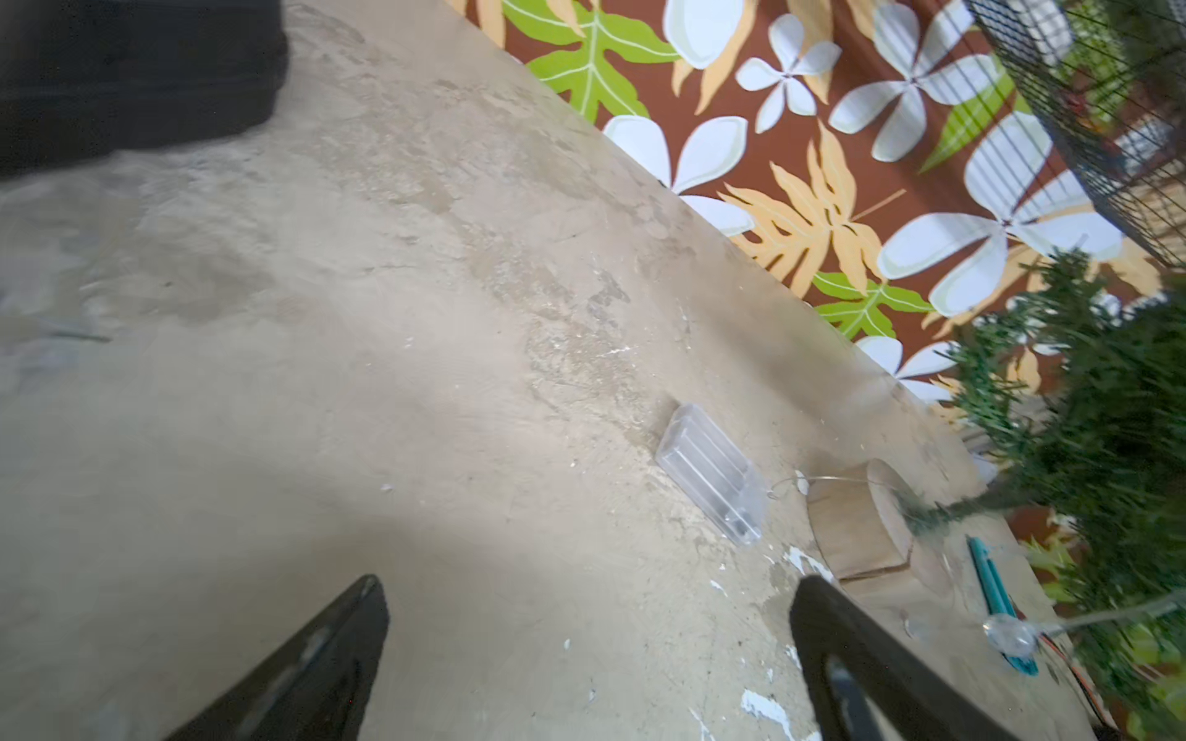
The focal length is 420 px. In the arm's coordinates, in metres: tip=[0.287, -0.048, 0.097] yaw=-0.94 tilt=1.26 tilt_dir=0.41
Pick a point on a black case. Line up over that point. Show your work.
Black case: pixel (133, 73)
Going straight down, the gripper lands at: (452, 657)
Error right in the image ≈ -0.166 m
Error up in the image ≈ 0.145 m
Image right, in the arm's axes = (cos(yaw), sin(yaw)) = (cos(-0.94), sin(-0.94)) = (0.590, -0.808)
Image up, in the arm's axes = (-sin(yaw), cos(yaw)) = (0.808, 0.590)
Move = error right × image right + error up × image up = -0.166 × (0.590, -0.808) + 0.145 × (0.808, 0.590) = (0.019, 0.220) m
Target = tip + move = (0.287, -0.048) + (0.019, 0.220) = (0.306, 0.172) m
Distance to move = √(0.019² + 0.220²) = 0.221 m
Lined up before moving (within 0.02 m)? 0.221 ≥ 0.02, so no
